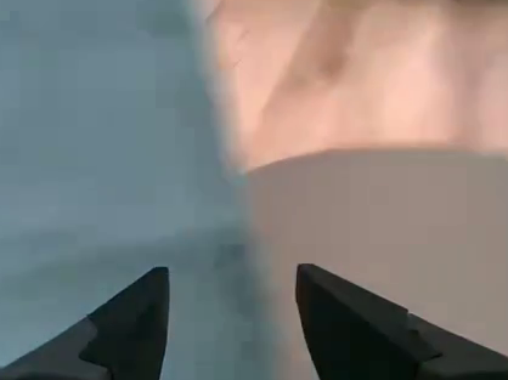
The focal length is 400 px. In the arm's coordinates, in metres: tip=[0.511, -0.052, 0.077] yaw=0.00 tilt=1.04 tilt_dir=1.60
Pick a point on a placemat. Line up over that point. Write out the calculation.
Placemat: at (413, 222)
Spot straight below the gripper: (231, 373)
Gap right in the image: about 0.103 m
Gap up in the image: about 0.075 m
Image right, in the arm's axes = (cos(yaw), sin(yaw)) = (cos(0.00), sin(0.00)) = (1.000, 0.000)
Image up, in the arm's axes = (-sin(yaw), cos(yaw)) = (0.000, 1.000)
Move = gap right * image right + gap up * image up = 0.103 * (1.000, 0.000) + 0.075 * (0.000, 1.000) = (0.103, 0.075) m
Target = tip + move = (0.511, -0.052) + (0.103, 0.075) = (0.614, 0.023) m
Distance to move = sqrt(0.103^2 + 0.075^2) = 0.127 m
Lined up to begin with (within 0.02 m)? 0.127 >= 0.02, so no
